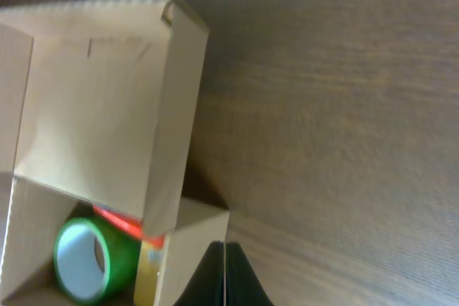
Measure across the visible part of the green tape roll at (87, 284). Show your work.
Physical size ≈ 9.5 cm
Edge pixels: (57, 240), (127, 284)
Size in the image = √((127 − 57)² + (284 − 240)²) = 83 px
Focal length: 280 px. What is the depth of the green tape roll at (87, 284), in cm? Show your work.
Distance = focal length × physical size ÷ size in the image = 280 × 9.5 ÷ 83 = 32.0 cm
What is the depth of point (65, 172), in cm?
23.3
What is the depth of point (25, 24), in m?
0.221
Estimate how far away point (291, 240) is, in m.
0.249
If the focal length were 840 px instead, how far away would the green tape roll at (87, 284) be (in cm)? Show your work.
Distance = focal length × physical size ÷ size in the image = 840 × 9.5 ÷ 83 = 96.1 cm
